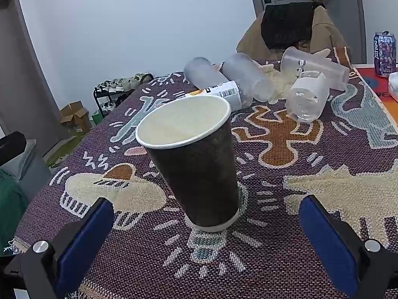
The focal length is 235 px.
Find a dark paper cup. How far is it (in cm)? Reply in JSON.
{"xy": [193, 163], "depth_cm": 18.5}
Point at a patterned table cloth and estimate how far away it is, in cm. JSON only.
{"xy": [338, 192], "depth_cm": 24.0}
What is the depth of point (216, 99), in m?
0.220
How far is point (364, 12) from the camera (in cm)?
135.7
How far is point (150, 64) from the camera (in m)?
2.087
